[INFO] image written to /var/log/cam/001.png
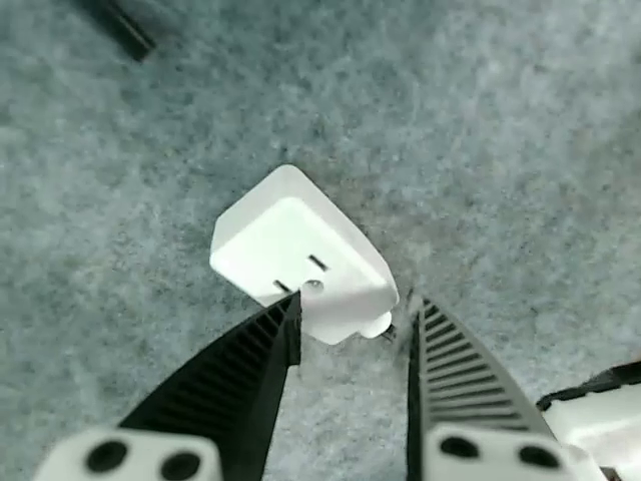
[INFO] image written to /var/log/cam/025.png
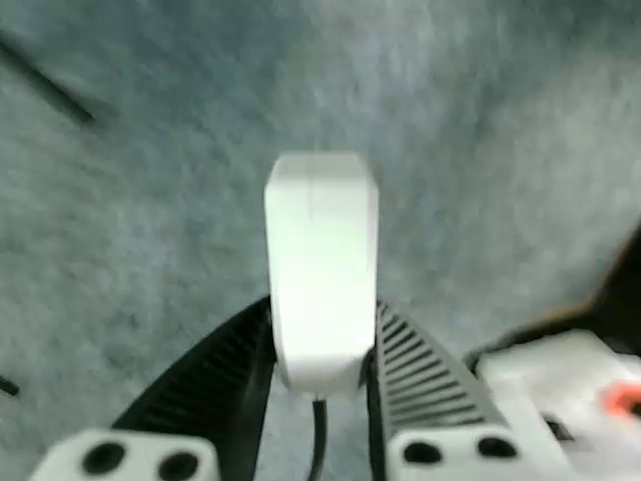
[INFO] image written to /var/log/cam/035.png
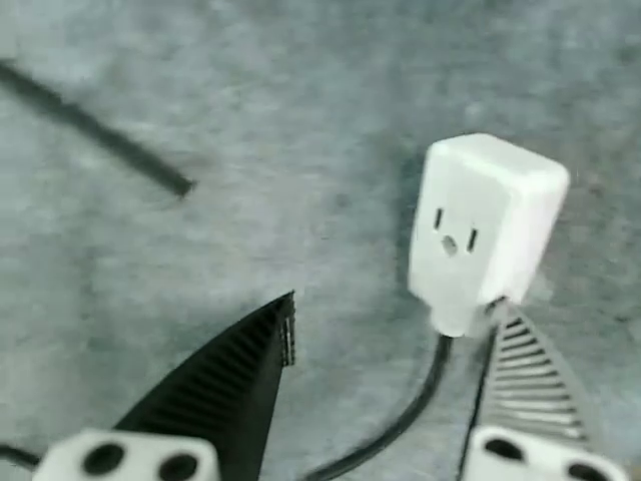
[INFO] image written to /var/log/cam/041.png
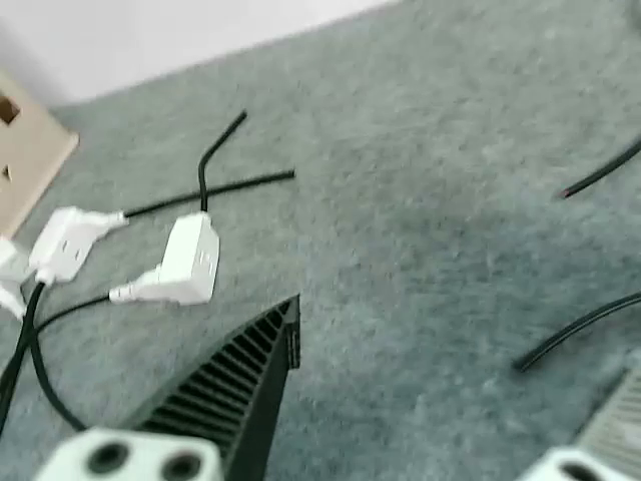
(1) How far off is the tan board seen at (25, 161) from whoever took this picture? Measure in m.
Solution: 0.391 metres
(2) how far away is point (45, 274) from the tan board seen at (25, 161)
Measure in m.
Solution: 0.144 metres
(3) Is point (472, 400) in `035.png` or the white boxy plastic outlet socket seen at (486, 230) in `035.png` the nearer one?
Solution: the white boxy plastic outlet socket seen at (486, 230) in `035.png`
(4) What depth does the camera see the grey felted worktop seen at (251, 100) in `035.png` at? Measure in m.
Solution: 0.118 metres
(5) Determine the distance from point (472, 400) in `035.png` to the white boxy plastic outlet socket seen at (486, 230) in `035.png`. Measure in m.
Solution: 0.085 metres
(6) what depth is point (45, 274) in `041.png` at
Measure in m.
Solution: 0.303 metres
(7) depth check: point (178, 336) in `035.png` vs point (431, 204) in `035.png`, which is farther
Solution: point (178, 336) in `035.png`
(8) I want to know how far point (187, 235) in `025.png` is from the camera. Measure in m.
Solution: 0.187 metres
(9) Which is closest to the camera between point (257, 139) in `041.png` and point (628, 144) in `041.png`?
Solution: point (628, 144) in `041.png`
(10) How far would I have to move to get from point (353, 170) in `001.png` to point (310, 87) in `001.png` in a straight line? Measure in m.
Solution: 0.024 metres
